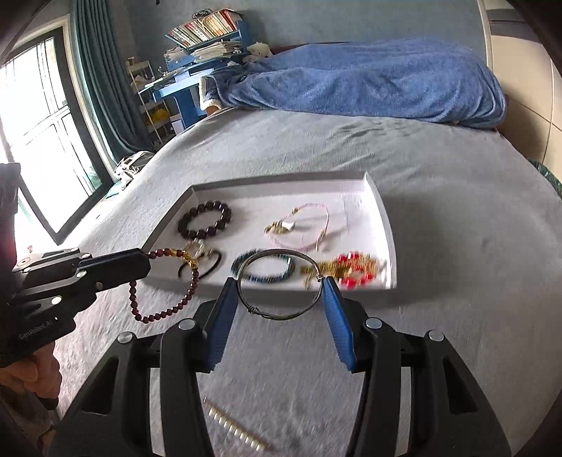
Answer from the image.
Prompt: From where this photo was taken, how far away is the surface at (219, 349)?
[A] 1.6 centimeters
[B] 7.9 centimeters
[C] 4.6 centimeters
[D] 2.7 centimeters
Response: [B]

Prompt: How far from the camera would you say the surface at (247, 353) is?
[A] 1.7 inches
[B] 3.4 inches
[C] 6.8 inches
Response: [C]

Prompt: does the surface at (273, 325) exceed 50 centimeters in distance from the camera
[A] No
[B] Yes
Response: [A]

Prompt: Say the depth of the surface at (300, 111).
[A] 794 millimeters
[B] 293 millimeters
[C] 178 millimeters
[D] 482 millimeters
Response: [A]

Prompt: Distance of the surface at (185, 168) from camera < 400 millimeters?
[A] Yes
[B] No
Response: [B]

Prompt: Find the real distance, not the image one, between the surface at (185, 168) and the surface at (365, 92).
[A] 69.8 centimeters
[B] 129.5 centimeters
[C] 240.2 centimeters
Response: [A]

